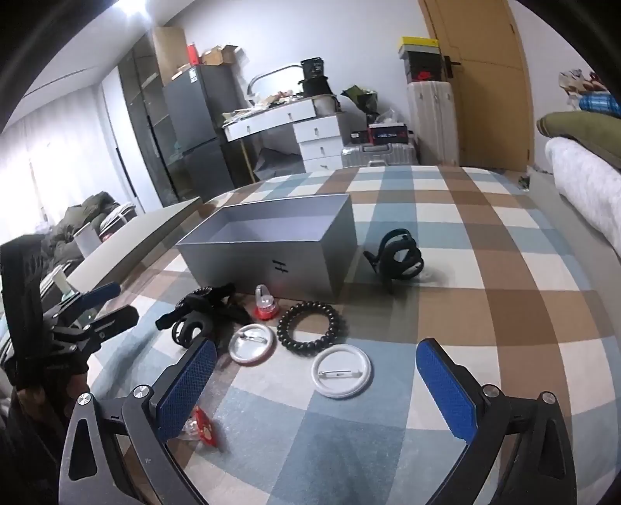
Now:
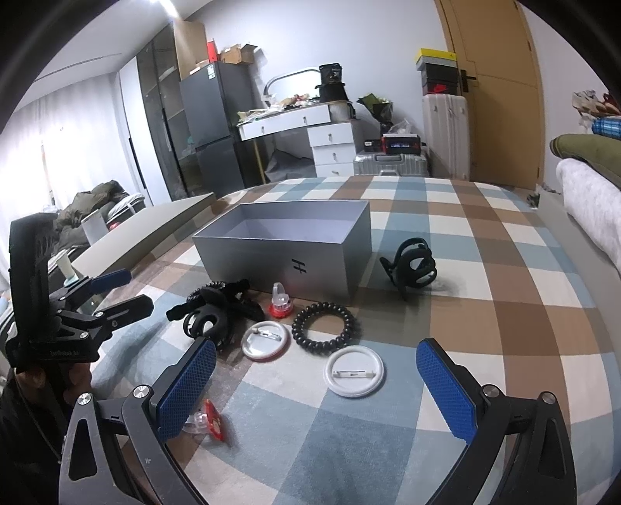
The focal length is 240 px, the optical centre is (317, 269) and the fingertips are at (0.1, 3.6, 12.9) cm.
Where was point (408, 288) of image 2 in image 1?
[394, 281]
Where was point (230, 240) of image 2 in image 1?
[213, 245]
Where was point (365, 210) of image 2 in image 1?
[345, 205]
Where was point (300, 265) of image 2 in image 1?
[281, 265]
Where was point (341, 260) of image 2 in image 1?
[321, 258]
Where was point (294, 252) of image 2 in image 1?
[275, 253]
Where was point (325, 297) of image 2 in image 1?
[310, 296]
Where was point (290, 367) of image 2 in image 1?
[276, 369]
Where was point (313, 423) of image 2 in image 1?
[301, 425]
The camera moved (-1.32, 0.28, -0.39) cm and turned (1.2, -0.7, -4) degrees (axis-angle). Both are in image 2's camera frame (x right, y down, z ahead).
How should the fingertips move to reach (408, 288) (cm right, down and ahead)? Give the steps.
In image 1: (394, 281)
Lens distortion: too large to triangulate
Depth by eye ~ 21.9 cm
Right of the camera ~ 8.8 cm
Down from the camera ~ 1.8 cm
From the fingertips = (right, down, depth) - fingertips = (8.8, 1.8, 21.9) - (0.1, 3.6, 12.9) = (8.7, -1.8, 9.0) cm
Would the fingertips close on that exact spot? no
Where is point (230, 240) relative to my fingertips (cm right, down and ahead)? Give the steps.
In image 1: (213, 245)
Lens distortion: too large to triangulate
Depth by eye ~ 22.4 cm
Right of the camera ~ -8.5 cm
Down from the camera ~ -2.9 cm
From the fingertips = (right, down, depth) - fingertips = (-8.5, -2.9, 22.4) - (0.1, 3.6, 12.9) = (-8.6, -6.5, 9.5) cm
Would the fingertips close on that exact spot? no
